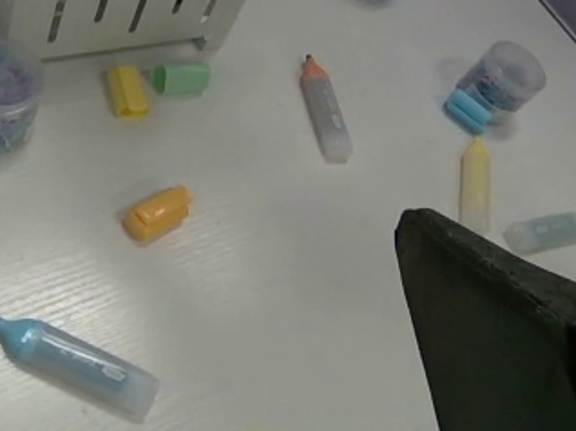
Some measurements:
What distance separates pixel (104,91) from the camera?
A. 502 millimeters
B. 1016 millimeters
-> A. 502 millimeters
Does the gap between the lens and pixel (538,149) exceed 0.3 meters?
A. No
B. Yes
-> B. Yes
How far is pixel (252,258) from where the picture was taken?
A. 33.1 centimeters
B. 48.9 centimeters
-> B. 48.9 centimeters
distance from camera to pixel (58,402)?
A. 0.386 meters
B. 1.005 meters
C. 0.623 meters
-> A. 0.386 meters
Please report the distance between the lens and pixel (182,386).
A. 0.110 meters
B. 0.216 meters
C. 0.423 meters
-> C. 0.423 meters
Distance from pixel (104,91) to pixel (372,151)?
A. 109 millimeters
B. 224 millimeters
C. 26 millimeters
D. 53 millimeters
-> B. 224 millimeters
